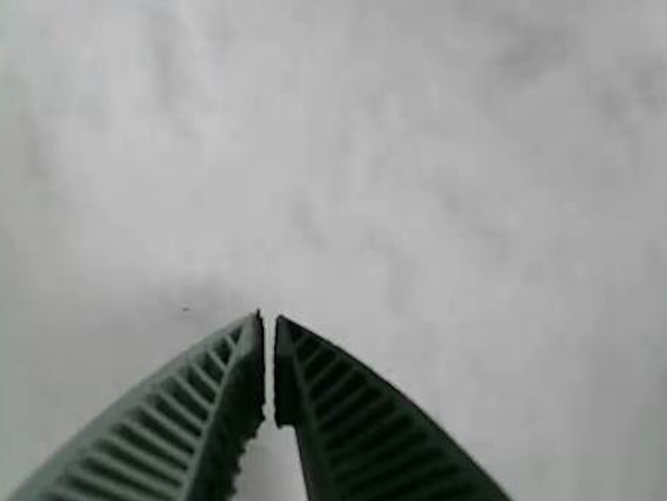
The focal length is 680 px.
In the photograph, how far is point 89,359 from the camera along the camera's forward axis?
149mm

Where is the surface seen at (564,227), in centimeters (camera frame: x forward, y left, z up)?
(14.2, -4.8, 0.5)

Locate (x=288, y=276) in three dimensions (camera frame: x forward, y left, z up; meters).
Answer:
(0.147, 0.010, -0.006)

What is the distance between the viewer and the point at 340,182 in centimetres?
14.8

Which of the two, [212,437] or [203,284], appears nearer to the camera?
[212,437]

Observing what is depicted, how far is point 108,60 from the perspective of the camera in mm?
157

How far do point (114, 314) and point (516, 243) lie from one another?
0.289 feet

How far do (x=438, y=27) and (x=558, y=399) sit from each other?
8.2 cm

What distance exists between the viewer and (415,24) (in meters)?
0.150

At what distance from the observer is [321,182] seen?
0.487ft

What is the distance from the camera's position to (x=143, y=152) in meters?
0.153

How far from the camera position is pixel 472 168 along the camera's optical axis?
5.73 inches

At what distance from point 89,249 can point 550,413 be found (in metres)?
0.104

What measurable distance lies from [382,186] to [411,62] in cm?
2.9

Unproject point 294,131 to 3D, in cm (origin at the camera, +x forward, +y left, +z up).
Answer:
(15.0, 0.9, 2.7)

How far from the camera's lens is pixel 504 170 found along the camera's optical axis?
0.145 metres

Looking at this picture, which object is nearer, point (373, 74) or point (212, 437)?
point (212, 437)

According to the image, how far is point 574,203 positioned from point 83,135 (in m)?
0.110

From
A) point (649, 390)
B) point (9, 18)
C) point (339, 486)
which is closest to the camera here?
point (339, 486)

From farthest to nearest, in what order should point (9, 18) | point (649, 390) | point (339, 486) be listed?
1. point (9, 18)
2. point (649, 390)
3. point (339, 486)

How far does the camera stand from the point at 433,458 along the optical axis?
91 millimetres
